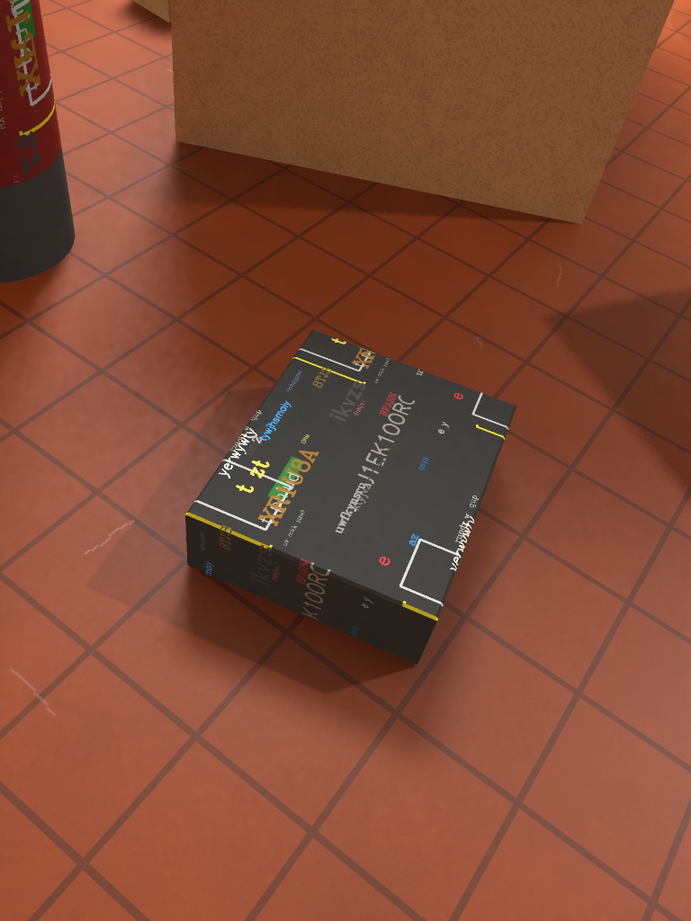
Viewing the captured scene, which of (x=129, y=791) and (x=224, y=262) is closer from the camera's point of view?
(x=129, y=791)

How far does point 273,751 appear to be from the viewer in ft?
0.678

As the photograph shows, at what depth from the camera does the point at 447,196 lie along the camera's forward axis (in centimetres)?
38.4

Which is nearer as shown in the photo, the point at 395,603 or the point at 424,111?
the point at 395,603

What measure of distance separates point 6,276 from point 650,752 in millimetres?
275

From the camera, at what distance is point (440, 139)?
36.4 cm

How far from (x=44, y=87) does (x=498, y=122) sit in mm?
190

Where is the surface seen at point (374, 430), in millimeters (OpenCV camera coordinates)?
(9, -9, 245)

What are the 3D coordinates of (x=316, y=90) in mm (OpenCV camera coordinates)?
(-13, -165, 356)

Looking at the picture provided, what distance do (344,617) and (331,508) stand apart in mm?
31

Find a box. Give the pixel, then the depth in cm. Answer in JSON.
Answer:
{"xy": [352, 493], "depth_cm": 22.8}

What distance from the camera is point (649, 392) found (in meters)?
0.314

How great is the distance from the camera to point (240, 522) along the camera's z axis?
8.56 inches

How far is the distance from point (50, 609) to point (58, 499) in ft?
0.125

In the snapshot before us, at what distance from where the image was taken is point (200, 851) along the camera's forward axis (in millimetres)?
190

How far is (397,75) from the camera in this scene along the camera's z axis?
0.345 m

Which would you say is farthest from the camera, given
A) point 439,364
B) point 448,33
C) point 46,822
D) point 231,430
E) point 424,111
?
point 424,111

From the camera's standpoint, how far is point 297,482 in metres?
0.228
